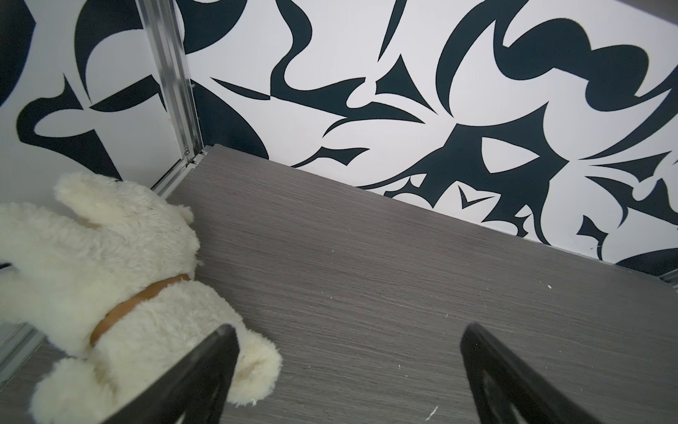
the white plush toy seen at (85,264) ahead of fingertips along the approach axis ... 9.1 cm
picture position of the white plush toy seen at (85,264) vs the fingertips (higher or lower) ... higher
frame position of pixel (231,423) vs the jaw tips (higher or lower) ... lower
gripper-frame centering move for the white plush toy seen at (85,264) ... 21.2 cm to the left, then 4.0 cm down
